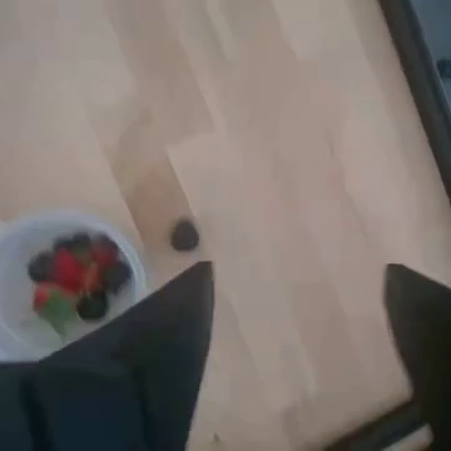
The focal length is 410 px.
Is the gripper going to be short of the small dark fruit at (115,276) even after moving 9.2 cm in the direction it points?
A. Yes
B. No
A
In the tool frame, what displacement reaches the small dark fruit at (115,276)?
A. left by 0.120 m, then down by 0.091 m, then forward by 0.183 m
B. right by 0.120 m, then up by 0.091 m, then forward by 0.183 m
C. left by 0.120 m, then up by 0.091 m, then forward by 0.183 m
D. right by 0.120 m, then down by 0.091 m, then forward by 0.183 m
A
